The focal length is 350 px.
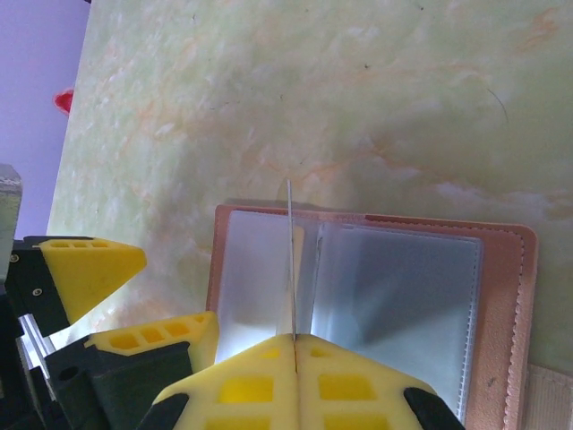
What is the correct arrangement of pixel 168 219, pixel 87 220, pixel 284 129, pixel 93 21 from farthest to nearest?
pixel 93 21 > pixel 87 220 > pixel 168 219 > pixel 284 129

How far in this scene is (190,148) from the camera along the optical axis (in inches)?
9.98

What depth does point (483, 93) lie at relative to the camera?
0.123 metres

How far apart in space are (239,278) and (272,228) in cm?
3.7

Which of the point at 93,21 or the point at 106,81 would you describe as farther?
the point at 93,21

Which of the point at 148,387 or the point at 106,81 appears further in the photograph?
the point at 106,81

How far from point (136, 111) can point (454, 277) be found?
31.4cm

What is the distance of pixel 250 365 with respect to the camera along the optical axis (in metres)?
0.074

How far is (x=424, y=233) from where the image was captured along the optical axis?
0.430ft

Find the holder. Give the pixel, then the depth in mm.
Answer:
[394, 296], 135 mm

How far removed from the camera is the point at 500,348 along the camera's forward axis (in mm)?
111

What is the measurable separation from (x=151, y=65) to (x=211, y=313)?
0.816 ft

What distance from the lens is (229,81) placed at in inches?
9.07

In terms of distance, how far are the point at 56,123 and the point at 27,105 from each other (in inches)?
1.69

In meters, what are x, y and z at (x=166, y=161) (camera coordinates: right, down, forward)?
(-0.098, -0.043, 0.277)

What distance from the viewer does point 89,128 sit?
418mm

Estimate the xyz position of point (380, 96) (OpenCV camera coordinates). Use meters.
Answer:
(0.040, -0.052, 0.152)

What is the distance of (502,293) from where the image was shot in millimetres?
112

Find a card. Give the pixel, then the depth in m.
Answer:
(298,253), 0.171 m

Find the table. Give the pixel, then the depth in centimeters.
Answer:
[358,107], 15.9 centimeters
